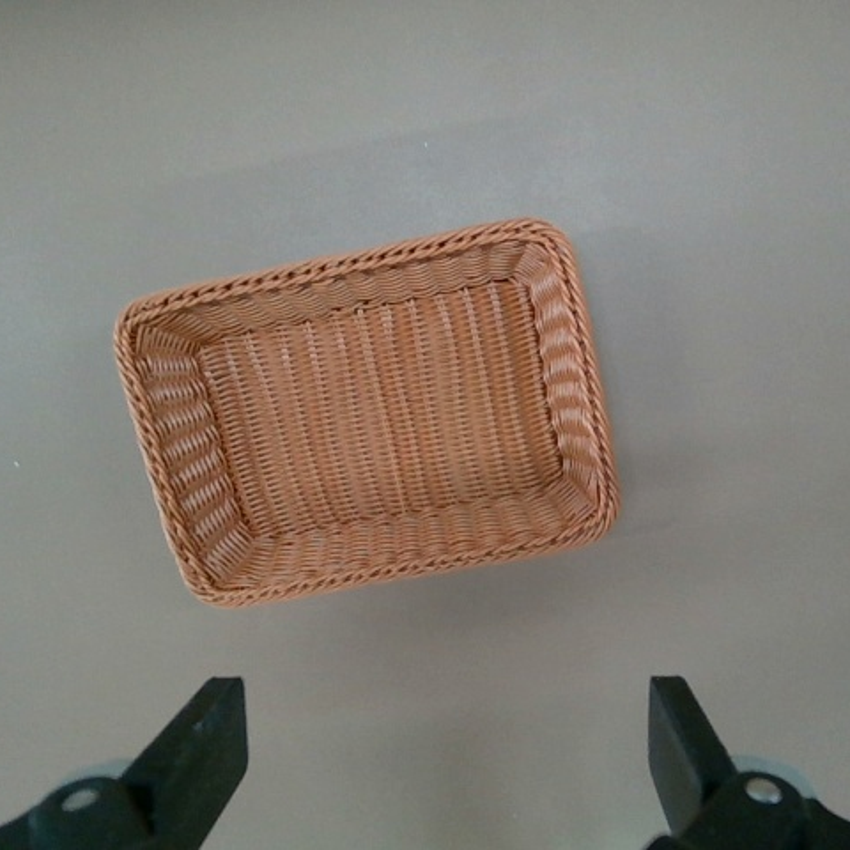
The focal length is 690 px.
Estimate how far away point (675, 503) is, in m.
0.577
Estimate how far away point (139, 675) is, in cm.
61.0
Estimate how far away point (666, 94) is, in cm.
52.6
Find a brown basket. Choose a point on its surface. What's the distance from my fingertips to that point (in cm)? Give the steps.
Where the fingertips would meet: at (449, 692), depth: about 16.4 cm
Brown basket: at (383, 415), depth: about 56.6 cm
Ahead = object depth - fingertip depth = 56.6 - 16.4 = 40.2 cm
Right of the fingertips: about -8.0 cm
Down from the fingertips: about -7.7 cm
Distance = sqrt(ahead^2 + right^2 + down^2) = sqrt(40.2^2 + (-8.0)^2 + (-7.7)^2) = 41.7 cm
